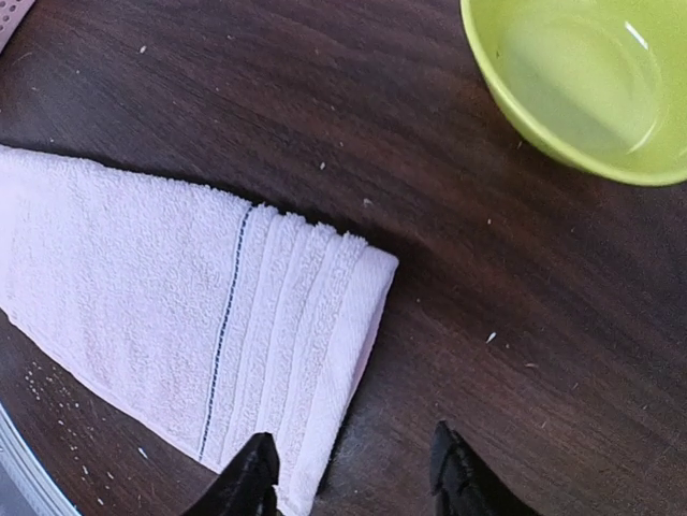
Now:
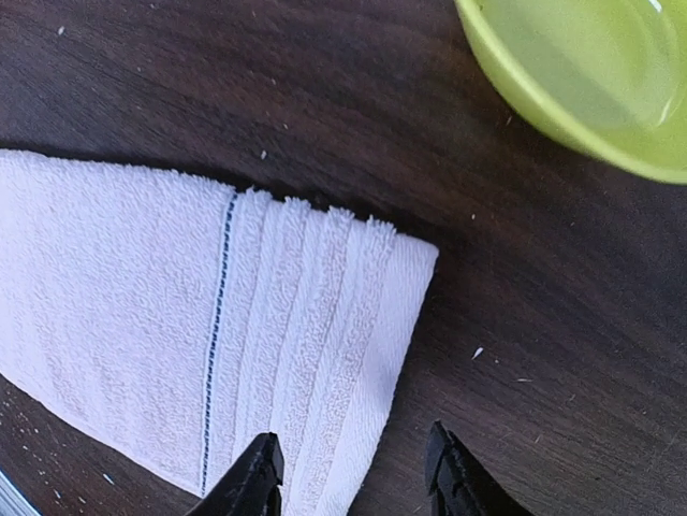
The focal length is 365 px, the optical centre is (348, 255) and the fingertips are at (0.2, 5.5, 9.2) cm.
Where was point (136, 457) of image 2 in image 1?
[148, 422]
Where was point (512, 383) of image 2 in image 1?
[521, 367]
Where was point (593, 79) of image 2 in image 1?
[587, 109]
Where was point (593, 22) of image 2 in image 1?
[589, 63]
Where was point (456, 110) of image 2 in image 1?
[477, 136]
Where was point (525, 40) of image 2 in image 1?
[530, 80]
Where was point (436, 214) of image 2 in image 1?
[459, 219]
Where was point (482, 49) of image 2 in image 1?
[491, 90]
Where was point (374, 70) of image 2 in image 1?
[412, 102]
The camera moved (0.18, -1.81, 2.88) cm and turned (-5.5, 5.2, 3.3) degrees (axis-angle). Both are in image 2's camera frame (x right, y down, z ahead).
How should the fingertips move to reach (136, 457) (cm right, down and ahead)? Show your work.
Same point in image 1: (148, 422)
Lens distortion: too large to triangulate
Depth by eye ≈ 15.9 cm
Right of the camera ≈ -11.9 cm
Down from the camera ≈ 11.3 cm
Offset = (right, down, depth) − fingertips = (-11.9, 11.3, 15.9) − (0.2, 5.5, 9.2) = (-12.1, 5.8, 6.7) cm
If I closed now, would that point be between the fingertips? no
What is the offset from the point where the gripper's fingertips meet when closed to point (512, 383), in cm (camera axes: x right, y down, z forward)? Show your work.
Same point in image 1: (521, 367)
Lens distortion: noticeable, but triangulation still works here
Without the rotation = (521, 367) rotated by (5.5, -5.2, -3.3) degrees = (483, 318)
Shift in y = 318 − 383 = -65 px
Pixels from centre = 318 − 255 = 63 px
Depth = (focal length × move down − pixels from centre × move ahead) ÷ shift = (365 × (-1.81) − 63 × 2.88) ÷ (-65) = (-660.65 − 181.44) ÷ (-65) = -842.09 ÷ (-65) = 13.0 cm
Right of the camera ≈ 6.6 cm
Down from the camera ≈ 5.1 cm
Offset = (right, down, depth) − fingertips = (6.6, 5.1, 13.0) − (0.2, 5.5, 9.2) = (6.4, -0.4, 3.8) cm
If I closed now, would that point be between the fingertips? no
